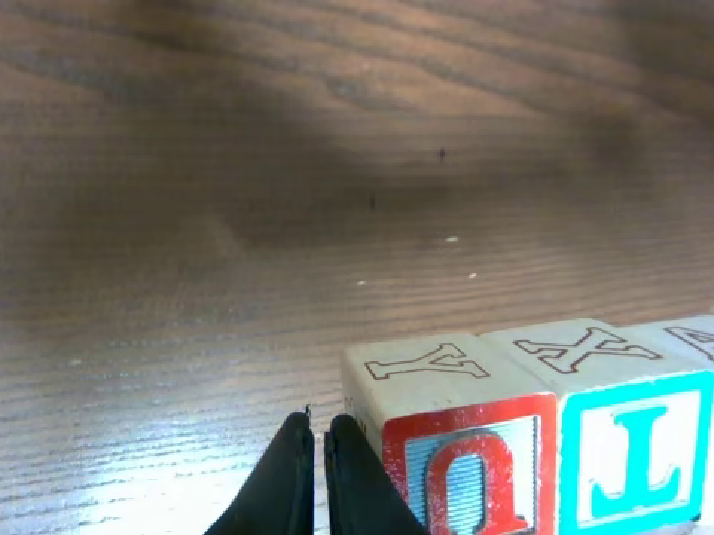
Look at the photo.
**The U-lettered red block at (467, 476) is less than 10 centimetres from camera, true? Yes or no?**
Yes.

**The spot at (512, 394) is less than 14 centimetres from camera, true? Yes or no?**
Yes.

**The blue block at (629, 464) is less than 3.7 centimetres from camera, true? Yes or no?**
No.

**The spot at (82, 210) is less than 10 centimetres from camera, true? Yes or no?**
No.

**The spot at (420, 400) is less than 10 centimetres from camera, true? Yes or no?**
Yes.

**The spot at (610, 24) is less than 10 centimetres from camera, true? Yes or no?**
No.

